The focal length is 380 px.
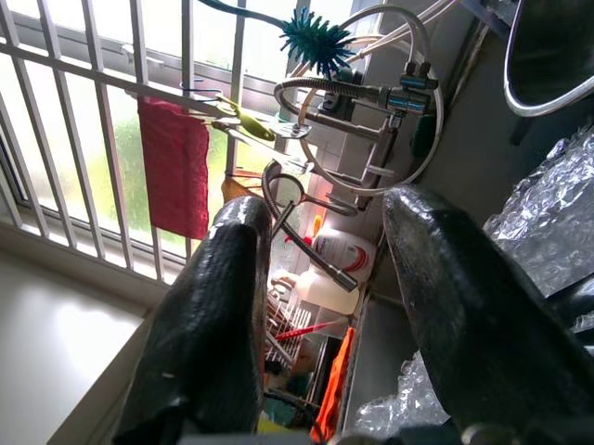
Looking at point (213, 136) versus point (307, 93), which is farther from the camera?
point (213, 136)

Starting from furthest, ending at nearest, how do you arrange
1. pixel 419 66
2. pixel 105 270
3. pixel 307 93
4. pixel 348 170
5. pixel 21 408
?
pixel 105 270, pixel 21 408, pixel 348 170, pixel 307 93, pixel 419 66

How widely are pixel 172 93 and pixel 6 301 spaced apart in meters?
0.831

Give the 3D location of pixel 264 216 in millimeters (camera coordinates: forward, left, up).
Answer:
(88, 7, 0)

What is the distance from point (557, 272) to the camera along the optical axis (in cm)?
11.0

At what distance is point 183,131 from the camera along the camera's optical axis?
0.740m

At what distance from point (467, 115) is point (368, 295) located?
0.387m

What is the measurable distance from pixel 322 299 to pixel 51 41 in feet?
2.499

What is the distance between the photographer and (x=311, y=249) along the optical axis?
22.89 inches

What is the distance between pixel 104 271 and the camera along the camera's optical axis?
3.528 ft

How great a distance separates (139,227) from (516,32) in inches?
38.66

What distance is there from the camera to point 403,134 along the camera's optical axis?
1.888 feet

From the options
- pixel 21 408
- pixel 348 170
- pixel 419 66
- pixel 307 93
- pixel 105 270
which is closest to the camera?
pixel 419 66

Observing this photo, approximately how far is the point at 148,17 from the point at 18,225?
0.775 meters

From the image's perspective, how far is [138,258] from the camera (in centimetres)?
105.7

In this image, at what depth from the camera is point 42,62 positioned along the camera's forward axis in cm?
76.4

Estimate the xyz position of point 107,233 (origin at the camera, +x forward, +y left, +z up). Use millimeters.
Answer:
(1043, 528, -42)

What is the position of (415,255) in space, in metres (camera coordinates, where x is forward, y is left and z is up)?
(0.078, -0.026, -0.008)

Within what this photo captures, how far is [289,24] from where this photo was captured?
0.417 metres

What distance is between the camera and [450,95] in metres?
0.497

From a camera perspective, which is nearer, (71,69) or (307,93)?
(307,93)

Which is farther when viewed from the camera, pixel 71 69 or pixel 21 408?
pixel 21 408

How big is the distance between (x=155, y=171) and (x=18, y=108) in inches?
15.43
